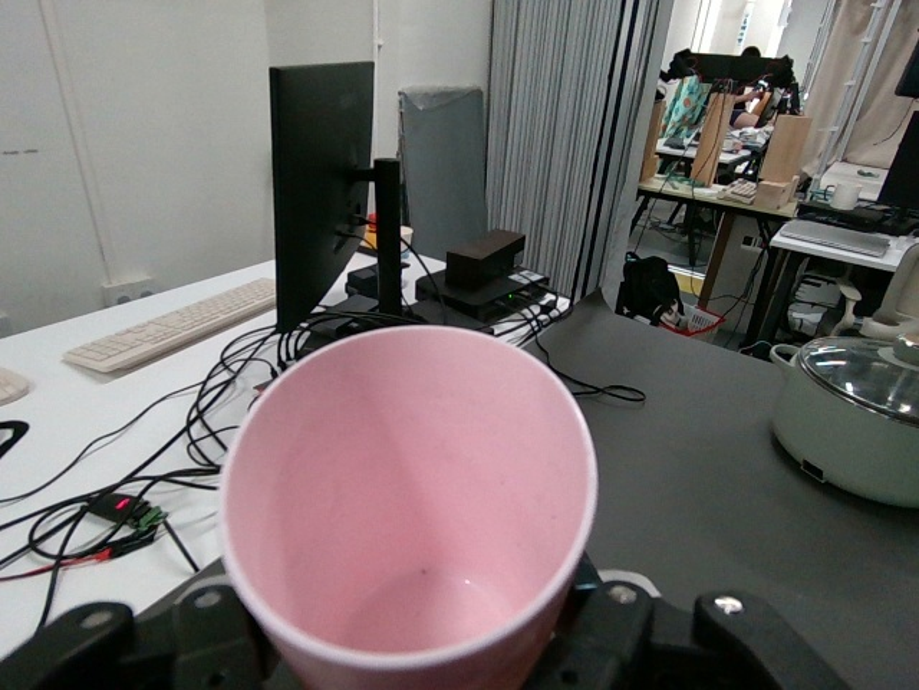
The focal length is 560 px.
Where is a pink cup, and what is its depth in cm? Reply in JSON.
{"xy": [409, 489], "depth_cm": 16.0}
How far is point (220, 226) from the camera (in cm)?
238.8
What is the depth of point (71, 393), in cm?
82.8
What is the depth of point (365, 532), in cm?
15.8
